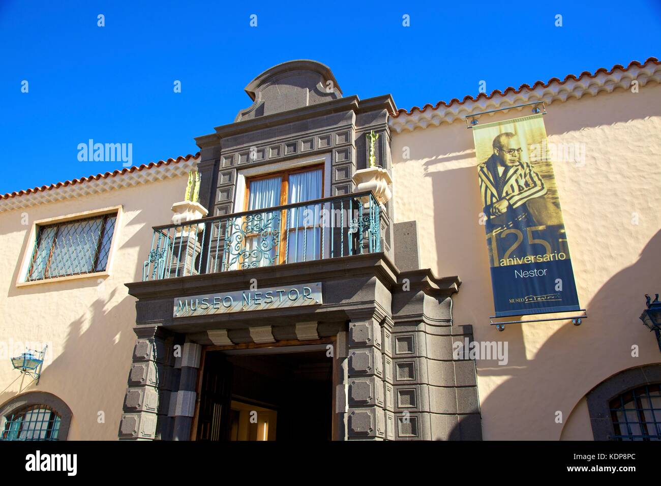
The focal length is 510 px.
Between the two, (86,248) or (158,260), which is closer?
(158,260)

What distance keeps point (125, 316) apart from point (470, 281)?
5.60 m

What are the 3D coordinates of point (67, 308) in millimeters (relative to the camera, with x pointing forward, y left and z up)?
(9148, 4679, -1171)

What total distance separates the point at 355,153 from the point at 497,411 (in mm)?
4268

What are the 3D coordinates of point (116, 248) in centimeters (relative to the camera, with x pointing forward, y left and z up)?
(939, 390, -11)

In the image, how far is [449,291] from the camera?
6.89 meters

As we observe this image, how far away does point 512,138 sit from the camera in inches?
295

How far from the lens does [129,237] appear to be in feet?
31.0

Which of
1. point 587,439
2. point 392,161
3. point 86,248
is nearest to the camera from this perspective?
point 587,439

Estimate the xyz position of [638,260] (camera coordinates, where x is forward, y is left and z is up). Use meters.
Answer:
(6.44, -3.86, -0.22)

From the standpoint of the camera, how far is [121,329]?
8.55 m

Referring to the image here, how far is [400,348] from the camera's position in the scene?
6535mm

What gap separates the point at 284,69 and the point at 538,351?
20.3 feet

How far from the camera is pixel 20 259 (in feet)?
33.4

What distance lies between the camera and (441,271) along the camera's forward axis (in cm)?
720

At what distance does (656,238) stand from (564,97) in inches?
96.1

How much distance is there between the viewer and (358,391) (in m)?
5.83

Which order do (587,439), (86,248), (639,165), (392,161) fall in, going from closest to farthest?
(587,439) → (639,165) → (392,161) → (86,248)

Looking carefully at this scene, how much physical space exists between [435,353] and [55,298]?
6946 millimetres

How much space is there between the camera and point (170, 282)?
7.06 m

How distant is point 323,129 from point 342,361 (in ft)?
12.7

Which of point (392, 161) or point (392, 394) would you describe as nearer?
point (392, 394)

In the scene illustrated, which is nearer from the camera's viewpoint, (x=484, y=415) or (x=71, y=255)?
(x=484, y=415)
